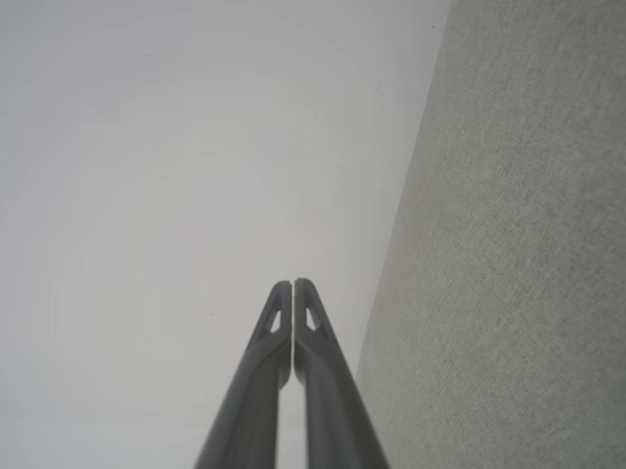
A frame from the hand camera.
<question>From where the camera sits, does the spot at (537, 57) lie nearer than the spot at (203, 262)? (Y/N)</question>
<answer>Y</answer>
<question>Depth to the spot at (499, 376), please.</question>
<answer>20.7cm</answer>
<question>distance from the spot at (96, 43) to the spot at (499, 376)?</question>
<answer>57.6cm</answer>
